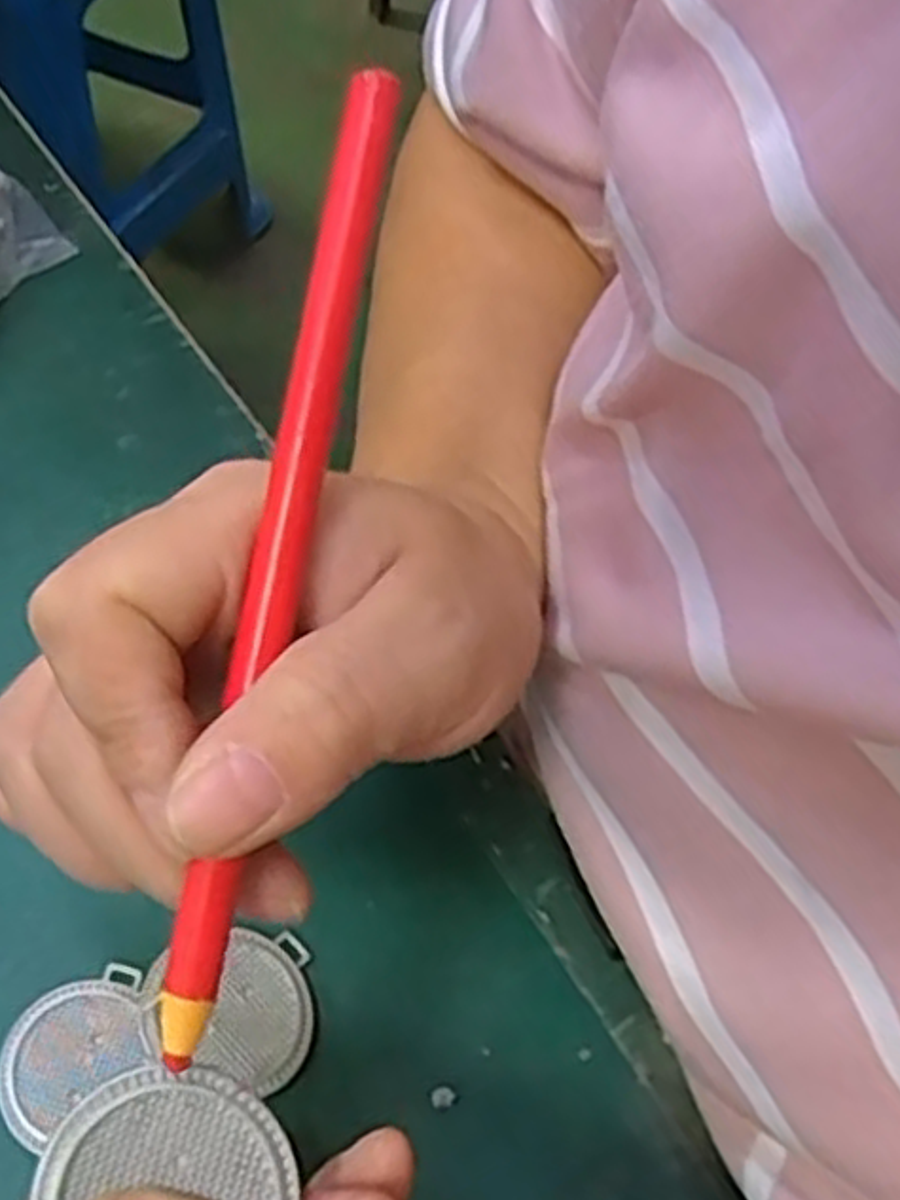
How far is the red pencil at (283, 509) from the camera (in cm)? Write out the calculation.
Edges: (378, 71), (175, 1072)
True size across the view ≈ 16.5 cm
Size in the image = √((378 − 175)² + (1072 − 71)²) = 1021 px
Focal length ≈ 1180 px
Distance = focal length × true size ÷ size in the image = 1180 × 16.5 ÷ 1021 = 19.1 cm
